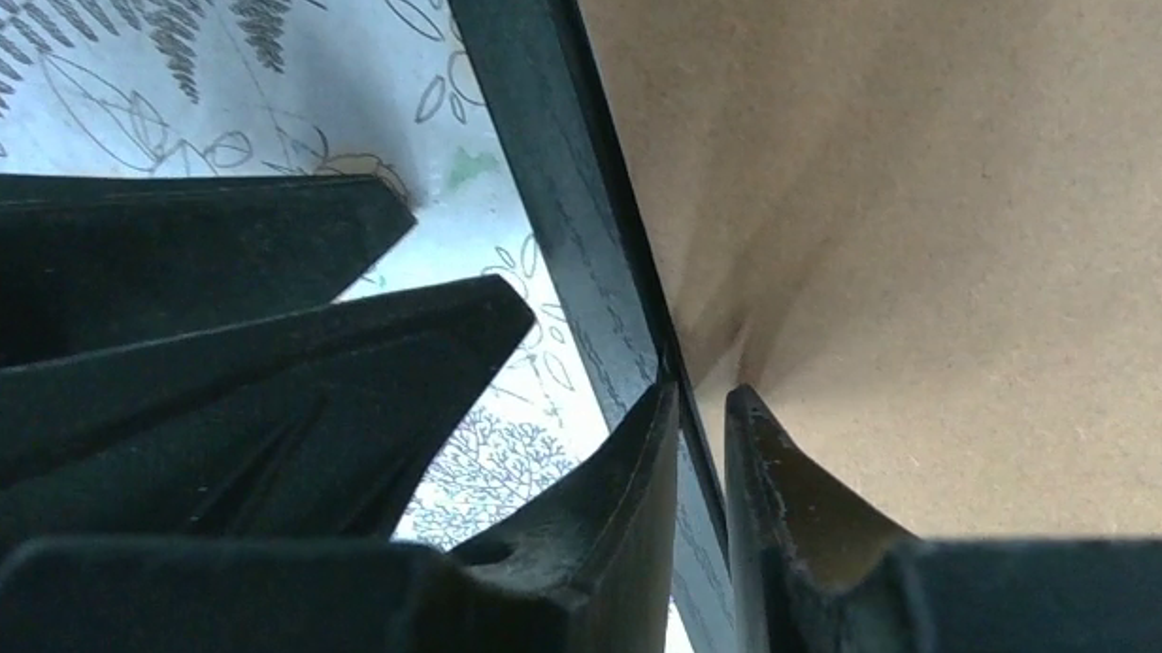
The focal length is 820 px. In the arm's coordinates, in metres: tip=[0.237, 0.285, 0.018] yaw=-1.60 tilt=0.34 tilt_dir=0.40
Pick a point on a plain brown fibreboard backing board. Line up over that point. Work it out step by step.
Plain brown fibreboard backing board: at (1053, 87)
Going straight down, the gripper lands at: (706, 372)
Offset right in the image ≈ 0.051 m
Offset up in the image ≈ 0.059 m
Image right, in the arm's axes = (cos(yaw), sin(yaw)) = (cos(-1.60), sin(-1.60)) = (-0.029, -1.000)
Image up, in the arm's axes = (-sin(yaw), cos(yaw)) = (1.000, -0.029)
Move = offset right × image right + offset up × image up = 0.051 × (-0.029, -1.000) + 0.059 × (1.000, -0.029) = (0.058, -0.053) m
Goal = tip + move = (0.237, 0.285) + (0.058, -0.053) = (0.295, 0.232) m
Length of the move = √(0.058² + (-0.053)²) = 0.079 m
Already lined up (within 0.02 m)? 0.079 ≥ 0.02, so no
